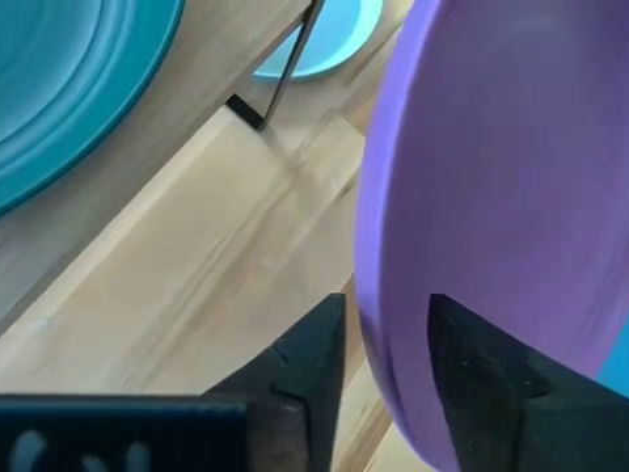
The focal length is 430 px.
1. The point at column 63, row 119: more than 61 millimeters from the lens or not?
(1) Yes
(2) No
1
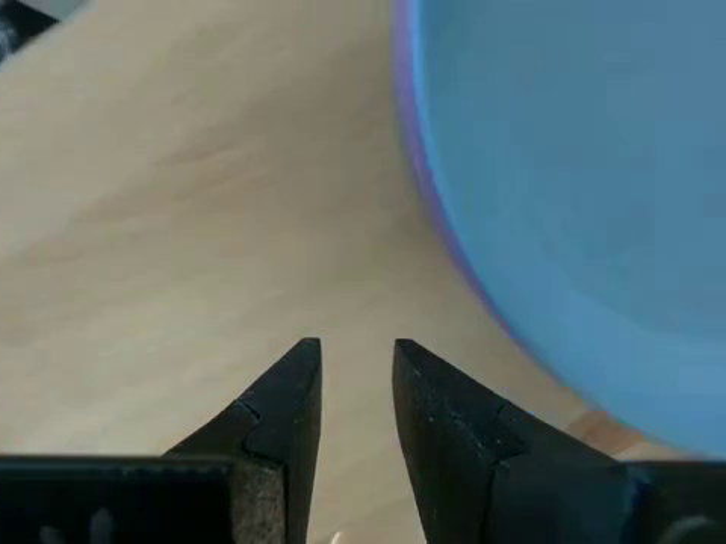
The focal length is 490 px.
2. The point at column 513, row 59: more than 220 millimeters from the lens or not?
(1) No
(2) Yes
1
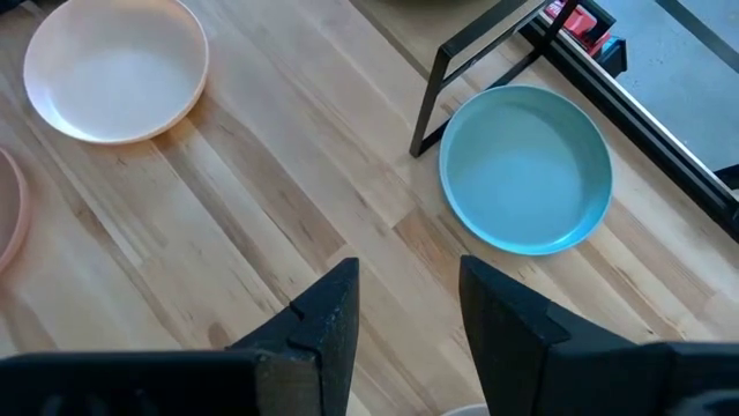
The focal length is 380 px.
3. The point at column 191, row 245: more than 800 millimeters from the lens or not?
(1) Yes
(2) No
2
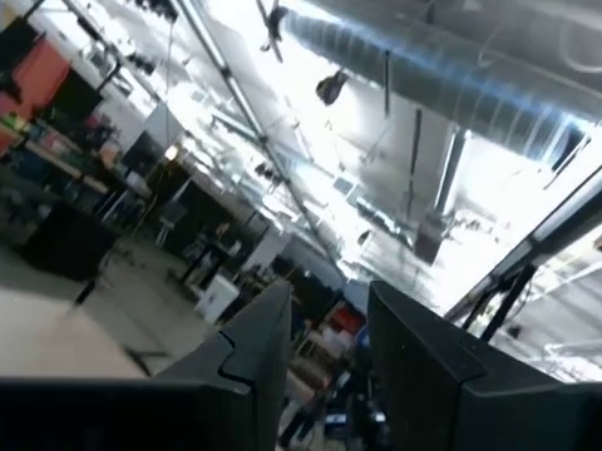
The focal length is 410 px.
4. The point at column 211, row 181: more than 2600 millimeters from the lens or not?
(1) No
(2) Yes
2
